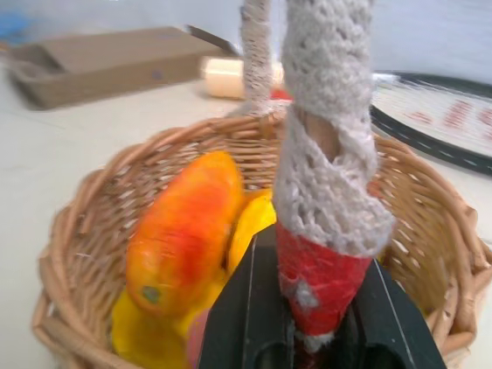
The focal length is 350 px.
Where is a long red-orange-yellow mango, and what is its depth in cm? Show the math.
Location: (177, 244)
Endpoints: (146, 213), (224, 249)
Apparent size = √((224 - 146)² + (249 - 213)²) = 86 px
Real size ≈ 4.3 cm
Distance = focal length × real size / apparent size = 350 × 4.3 / 86 = 17.5 cm
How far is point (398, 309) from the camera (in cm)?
6.4
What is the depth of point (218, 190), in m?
0.19
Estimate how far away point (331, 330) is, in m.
0.06
